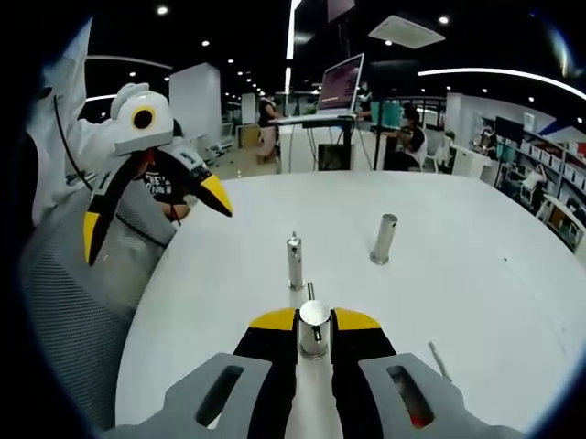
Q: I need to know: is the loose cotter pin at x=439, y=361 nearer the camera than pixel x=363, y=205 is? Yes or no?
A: Yes
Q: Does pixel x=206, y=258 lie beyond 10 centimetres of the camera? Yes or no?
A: Yes
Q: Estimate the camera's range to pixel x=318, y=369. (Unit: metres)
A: 0.13 metres
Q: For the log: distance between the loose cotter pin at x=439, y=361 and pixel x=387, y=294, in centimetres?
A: 10 centimetres
